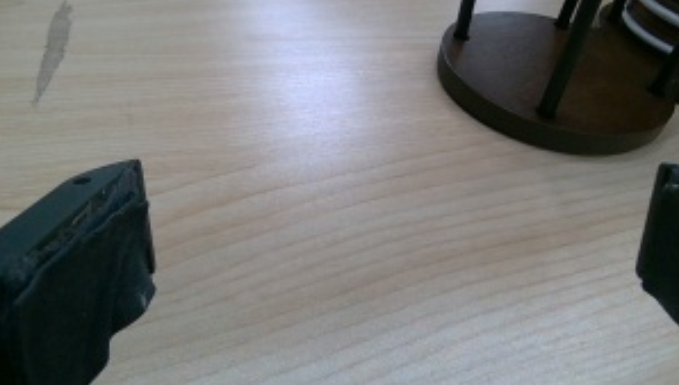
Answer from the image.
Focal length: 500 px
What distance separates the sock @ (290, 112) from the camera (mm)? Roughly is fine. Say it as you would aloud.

no sock in this image

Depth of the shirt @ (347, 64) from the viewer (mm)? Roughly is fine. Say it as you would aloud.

no shirt in view

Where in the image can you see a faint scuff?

(55, 46)

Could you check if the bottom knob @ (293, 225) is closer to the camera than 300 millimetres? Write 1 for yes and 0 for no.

bottom knob not visible

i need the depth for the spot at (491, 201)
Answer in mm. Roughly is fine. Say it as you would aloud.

one hundred seventy-eight millimetres

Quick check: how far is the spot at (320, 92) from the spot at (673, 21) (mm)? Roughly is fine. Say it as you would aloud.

one hundred seventy-one millimetres

